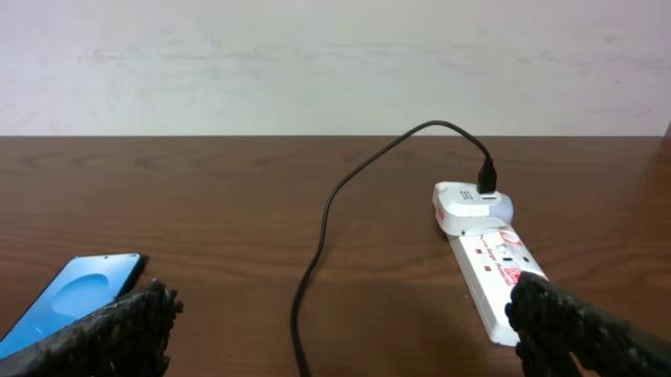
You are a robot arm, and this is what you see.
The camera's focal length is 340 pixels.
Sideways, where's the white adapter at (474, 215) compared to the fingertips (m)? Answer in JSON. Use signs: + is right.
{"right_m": 0.134}
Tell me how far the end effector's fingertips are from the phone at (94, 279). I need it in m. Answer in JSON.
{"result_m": 0.321}
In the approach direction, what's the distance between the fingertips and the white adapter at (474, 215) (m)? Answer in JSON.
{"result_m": 0.212}
